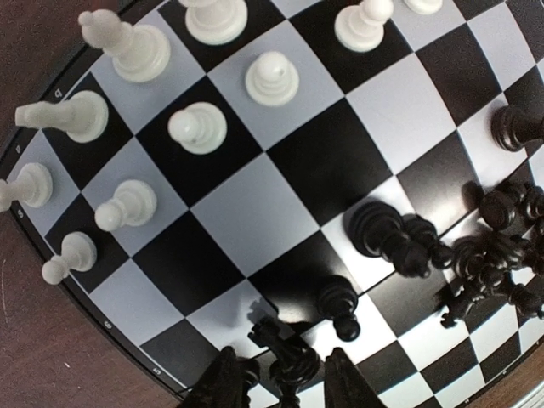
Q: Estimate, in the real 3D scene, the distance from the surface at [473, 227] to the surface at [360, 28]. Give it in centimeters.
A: 8.7 cm
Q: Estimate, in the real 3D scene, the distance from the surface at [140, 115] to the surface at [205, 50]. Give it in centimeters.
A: 3.0 cm
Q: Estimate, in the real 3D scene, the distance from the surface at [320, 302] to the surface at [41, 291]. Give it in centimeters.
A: 14.9 cm
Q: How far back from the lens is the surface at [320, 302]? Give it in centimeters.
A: 9.8 cm
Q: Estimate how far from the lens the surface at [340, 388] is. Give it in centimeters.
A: 6.8 cm
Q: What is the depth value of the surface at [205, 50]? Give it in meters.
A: 0.079 m
